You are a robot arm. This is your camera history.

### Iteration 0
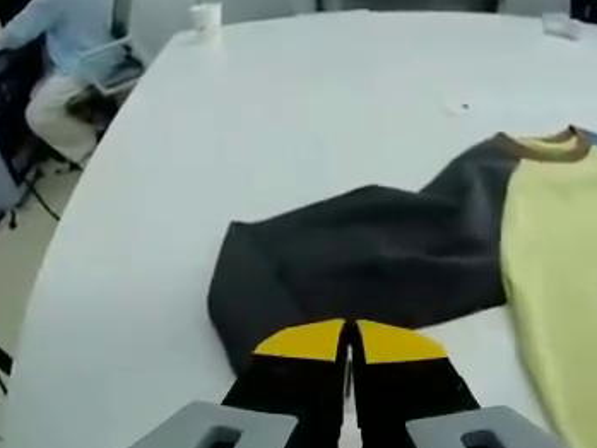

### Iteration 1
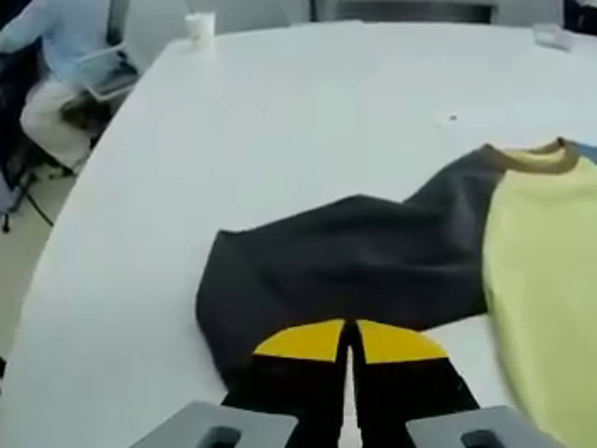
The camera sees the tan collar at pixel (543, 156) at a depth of 34.2 centimetres.
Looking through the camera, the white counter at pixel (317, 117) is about 45.1 centimetres away.
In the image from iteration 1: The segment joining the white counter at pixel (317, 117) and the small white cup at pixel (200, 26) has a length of 43.4 centimetres.
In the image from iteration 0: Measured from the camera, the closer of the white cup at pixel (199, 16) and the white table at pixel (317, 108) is the white table.
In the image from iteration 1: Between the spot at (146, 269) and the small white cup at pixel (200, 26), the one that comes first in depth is the spot at (146, 269).
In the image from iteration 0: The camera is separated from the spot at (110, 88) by 150.8 centimetres.
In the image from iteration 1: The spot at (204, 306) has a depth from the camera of 23.9 centimetres.
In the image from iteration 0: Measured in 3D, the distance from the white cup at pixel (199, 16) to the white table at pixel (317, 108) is 44.0 centimetres.
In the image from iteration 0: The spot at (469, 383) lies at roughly 18.3 centimetres from the camera.
